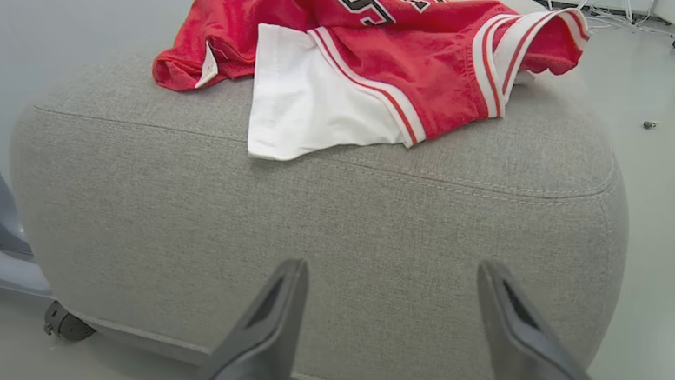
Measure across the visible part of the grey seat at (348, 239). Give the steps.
True span ≈ 51.7 cm
Opposite edges: (18, 208), (624, 266)
Apparent span = √((624 - 18)² + (266 - 208)²) = 609 px
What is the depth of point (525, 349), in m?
0.081
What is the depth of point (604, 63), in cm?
211.0
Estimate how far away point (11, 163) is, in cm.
37.1
